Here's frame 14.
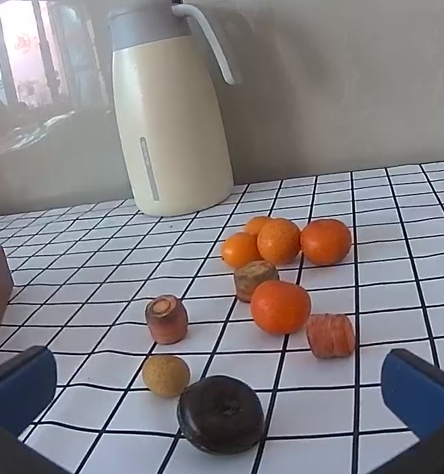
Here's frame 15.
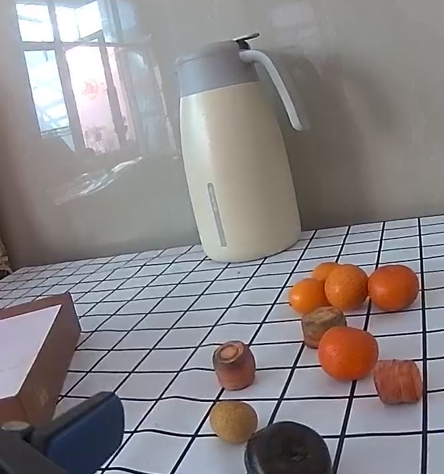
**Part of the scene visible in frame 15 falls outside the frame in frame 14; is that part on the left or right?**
left

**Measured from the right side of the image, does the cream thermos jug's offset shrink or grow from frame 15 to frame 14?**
grow

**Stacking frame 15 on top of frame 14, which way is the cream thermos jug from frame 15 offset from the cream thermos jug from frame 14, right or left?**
right

